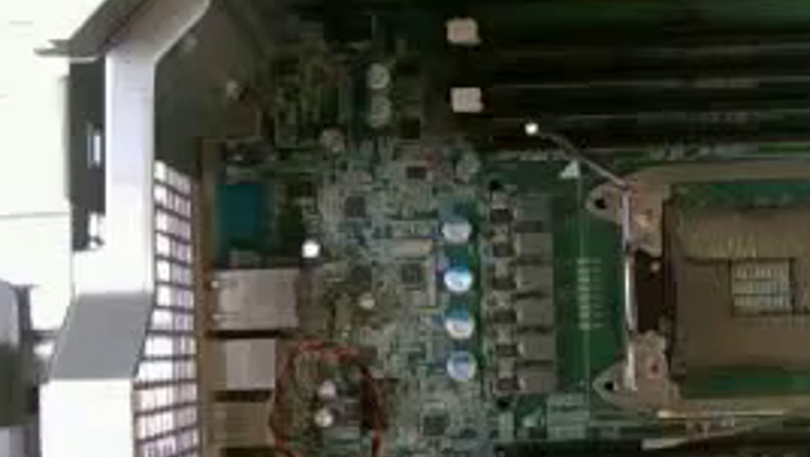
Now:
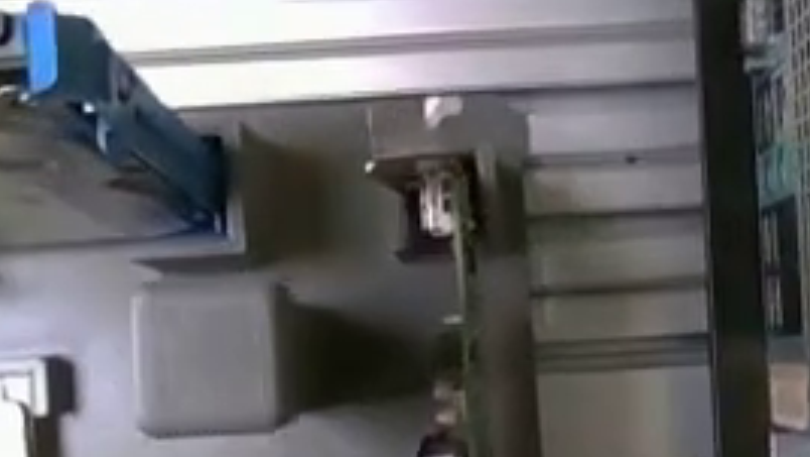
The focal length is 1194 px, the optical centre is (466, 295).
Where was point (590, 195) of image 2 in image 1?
hidden
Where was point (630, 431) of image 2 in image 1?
out of view
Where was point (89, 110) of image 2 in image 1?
out of view
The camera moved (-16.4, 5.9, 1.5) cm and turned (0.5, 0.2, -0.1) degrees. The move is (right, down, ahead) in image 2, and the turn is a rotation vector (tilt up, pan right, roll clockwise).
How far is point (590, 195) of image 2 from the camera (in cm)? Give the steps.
Match in image 1: hidden, so can't triangulate
Depth: about 37.5 cm
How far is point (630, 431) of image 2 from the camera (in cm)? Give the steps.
Match in image 1: out of view, so can't triangulate
Depth: about 37.0 cm
